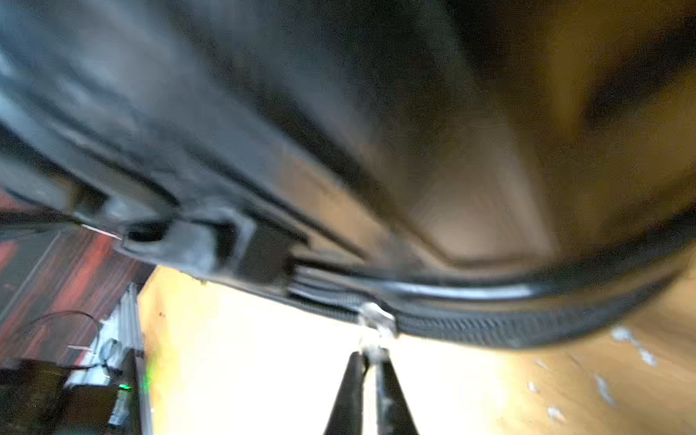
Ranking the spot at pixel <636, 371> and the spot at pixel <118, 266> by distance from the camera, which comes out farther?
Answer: the spot at pixel <118, 266>
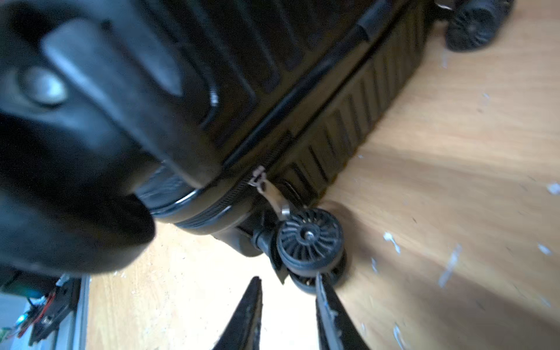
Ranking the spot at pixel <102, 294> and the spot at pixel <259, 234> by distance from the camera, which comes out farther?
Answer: the spot at pixel <102, 294>
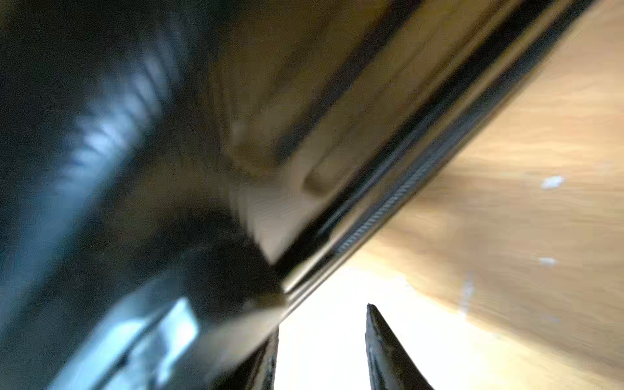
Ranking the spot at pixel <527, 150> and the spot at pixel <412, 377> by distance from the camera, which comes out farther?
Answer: the spot at pixel <527, 150>
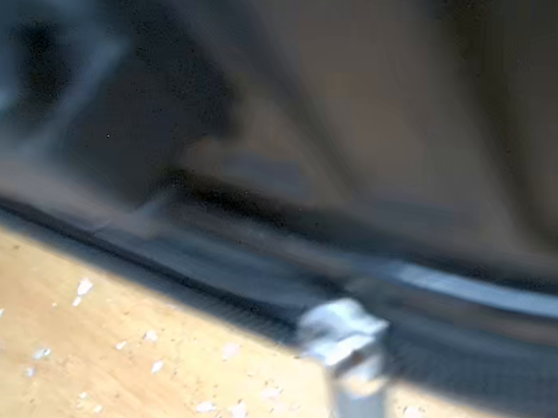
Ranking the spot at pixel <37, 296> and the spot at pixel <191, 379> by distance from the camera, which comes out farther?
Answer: the spot at pixel <37, 296>
